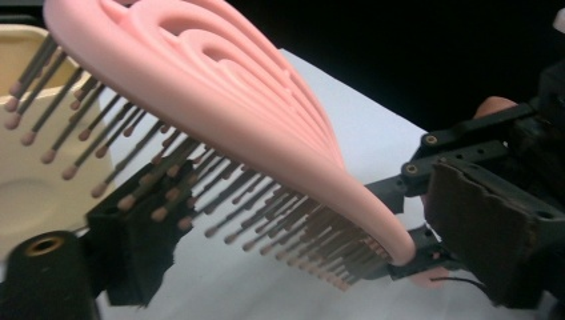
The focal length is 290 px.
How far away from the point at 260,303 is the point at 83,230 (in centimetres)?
13.4

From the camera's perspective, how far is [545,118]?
0.135 m

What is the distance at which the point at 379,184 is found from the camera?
149mm

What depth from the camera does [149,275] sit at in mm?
69

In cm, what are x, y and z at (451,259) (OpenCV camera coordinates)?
(7.3, 4.3, 12.5)

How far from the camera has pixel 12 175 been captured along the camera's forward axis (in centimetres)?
14.2

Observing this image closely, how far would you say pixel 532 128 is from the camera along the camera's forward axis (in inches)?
5.31

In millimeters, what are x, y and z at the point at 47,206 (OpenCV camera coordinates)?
(-137, 26, 167)

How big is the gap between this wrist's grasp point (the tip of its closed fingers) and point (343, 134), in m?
0.285

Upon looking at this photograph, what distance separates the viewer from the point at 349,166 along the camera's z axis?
339mm

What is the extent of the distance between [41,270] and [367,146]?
0.365 meters

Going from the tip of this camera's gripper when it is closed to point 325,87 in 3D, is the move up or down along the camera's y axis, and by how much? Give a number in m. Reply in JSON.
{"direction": "up", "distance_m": 0.128}

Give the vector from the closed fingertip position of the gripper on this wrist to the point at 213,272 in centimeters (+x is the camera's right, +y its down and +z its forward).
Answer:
(-5.8, 7.2, 9.2)

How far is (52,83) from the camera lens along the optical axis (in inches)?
7.47

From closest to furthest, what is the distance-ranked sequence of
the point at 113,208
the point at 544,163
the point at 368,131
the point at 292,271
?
1. the point at 113,208
2. the point at 544,163
3. the point at 292,271
4. the point at 368,131

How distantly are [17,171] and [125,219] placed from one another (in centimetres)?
12.6

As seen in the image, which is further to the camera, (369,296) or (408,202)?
(408,202)

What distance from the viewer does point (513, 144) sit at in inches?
5.41

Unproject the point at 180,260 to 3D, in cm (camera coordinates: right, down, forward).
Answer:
(-7.3, 7.1, 20.5)

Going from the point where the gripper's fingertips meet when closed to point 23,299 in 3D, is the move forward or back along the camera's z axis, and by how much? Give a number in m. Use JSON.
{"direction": "back", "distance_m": 0.067}

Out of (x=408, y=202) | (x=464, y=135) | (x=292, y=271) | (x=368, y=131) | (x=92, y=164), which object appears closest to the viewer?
(x=464, y=135)

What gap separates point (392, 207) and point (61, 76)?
0.698 ft

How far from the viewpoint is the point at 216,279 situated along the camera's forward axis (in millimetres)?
202

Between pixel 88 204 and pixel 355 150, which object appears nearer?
pixel 88 204

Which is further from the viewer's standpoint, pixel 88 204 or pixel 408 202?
pixel 408 202

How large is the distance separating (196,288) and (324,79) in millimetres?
404
